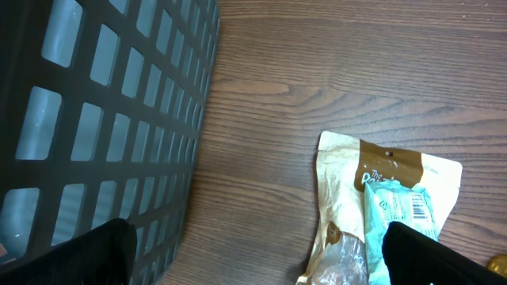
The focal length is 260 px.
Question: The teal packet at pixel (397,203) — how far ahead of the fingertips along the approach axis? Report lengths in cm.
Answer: 12.6 cm along the approach axis.

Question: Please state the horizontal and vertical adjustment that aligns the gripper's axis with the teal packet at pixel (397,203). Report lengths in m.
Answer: It's 0.138 m right and 0.088 m down in the gripper's frame.

